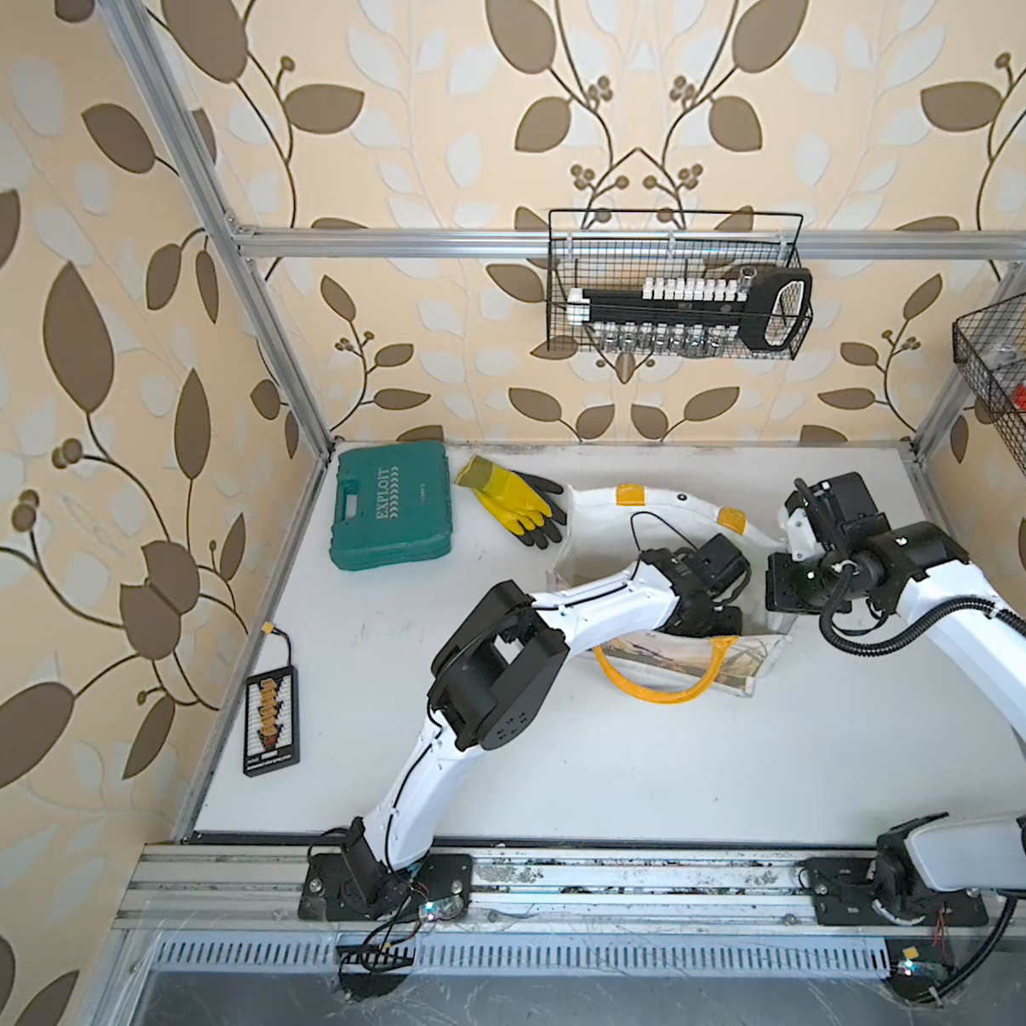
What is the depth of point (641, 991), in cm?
69.1
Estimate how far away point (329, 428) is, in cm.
124.7
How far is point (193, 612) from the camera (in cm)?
88.2
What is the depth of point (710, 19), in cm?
74.1
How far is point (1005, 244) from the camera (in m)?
0.922
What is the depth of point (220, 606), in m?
0.942
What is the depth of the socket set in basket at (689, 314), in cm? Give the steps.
Physical span ≈ 10.4 cm
Edges: (689, 277), (689, 351)
Span in the image = 351 − 277 = 74 px
Focal length ≈ 630 px
Depth = focal length × physical span / span in the image = 630 × 10.4 / 74 = 88.5 cm
